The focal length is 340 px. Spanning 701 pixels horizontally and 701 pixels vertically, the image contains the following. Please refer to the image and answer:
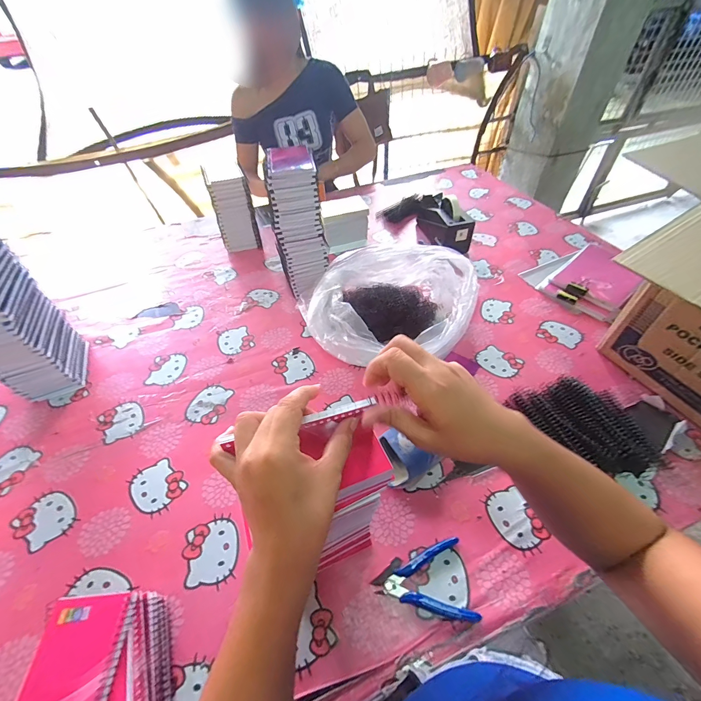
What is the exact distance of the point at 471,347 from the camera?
2.290 feet

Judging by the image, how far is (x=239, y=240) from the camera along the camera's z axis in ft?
3.060

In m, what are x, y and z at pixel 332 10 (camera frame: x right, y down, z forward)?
(-0.075, -1.430, 1.424)

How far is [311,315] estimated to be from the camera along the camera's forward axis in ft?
2.249

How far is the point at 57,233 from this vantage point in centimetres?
147.0

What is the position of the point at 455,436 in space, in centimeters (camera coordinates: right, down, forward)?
(7.9, 6.5, 25.4)

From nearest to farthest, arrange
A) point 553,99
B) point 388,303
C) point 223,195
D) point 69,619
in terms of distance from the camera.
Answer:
point 69,619 < point 388,303 < point 223,195 < point 553,99

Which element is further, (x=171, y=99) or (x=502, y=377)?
(x=171, y=99)

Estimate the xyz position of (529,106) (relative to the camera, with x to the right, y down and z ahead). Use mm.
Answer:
(937, -1278, 1774)

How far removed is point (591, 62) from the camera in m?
1.621

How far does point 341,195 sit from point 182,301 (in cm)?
89.9

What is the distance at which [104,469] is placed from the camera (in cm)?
54.6

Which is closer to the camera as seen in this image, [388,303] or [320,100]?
[388,303]

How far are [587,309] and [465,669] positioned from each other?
70.6 cm

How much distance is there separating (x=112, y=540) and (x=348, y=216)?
0.862 metres

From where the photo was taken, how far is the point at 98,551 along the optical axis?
1.533 feet

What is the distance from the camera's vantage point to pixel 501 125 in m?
2.036

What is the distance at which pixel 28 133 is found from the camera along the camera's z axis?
172.6cm

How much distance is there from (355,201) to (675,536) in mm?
924

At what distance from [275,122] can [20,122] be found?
1.556 m

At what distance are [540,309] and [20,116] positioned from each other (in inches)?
100.13

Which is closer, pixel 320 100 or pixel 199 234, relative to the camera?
pixel 199 234

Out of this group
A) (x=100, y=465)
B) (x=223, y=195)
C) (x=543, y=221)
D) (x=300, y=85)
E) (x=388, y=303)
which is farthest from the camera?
(x=300, y=85)
